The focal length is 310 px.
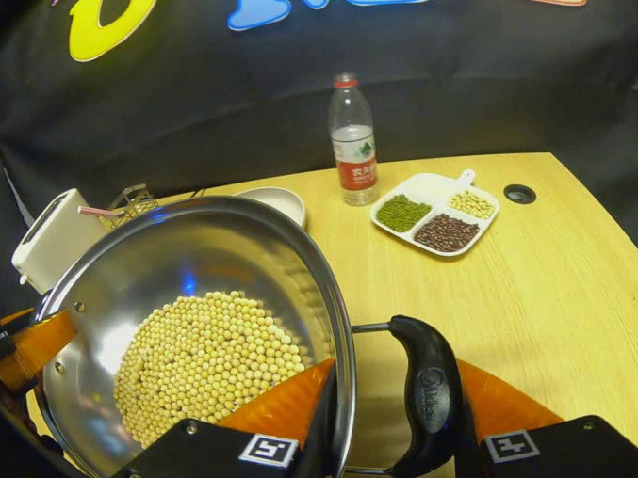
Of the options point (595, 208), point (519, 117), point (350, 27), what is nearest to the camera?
point (595, 208)

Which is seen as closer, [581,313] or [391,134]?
[581,313]

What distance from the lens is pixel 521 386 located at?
0.200m

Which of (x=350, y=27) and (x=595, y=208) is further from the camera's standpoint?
(x=350, y=27)

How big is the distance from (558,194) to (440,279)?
29.6cm

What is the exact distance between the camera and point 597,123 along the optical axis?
0.378 metres

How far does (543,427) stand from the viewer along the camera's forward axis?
5.0 centimetres

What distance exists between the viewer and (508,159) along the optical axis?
1.622ft

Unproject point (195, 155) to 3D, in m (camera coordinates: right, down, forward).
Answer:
(-0.282, -0.203, 0.608)

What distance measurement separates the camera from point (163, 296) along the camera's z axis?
0.237 meters

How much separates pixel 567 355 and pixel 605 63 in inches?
23.94

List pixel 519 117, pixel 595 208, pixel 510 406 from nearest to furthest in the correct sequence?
pixel 510 406, pixel 595 208, pixel 519 117

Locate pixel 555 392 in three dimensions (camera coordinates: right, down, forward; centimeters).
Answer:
(20.6, 16.7, 17.8)

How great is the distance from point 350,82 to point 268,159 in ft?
0.965

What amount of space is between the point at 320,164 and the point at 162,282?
1.466 feet

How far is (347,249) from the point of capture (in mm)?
418

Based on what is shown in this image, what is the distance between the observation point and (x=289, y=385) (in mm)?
110

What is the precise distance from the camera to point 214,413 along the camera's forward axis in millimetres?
158

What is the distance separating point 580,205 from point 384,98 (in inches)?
15.86

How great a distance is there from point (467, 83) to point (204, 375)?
590 millimetres

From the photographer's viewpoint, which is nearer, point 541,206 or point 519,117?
point 541,206

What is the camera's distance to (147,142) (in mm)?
582

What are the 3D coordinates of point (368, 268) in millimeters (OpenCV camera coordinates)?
(63, 43, 381)
